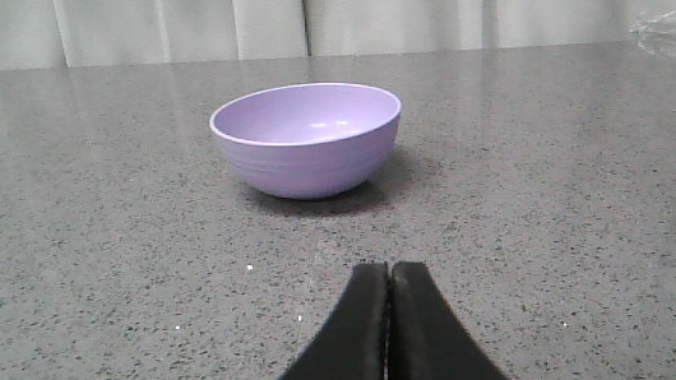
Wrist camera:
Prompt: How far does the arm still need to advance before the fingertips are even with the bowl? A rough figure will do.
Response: 262 mm

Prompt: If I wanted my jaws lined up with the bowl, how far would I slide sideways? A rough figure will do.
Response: 66 mm to the left

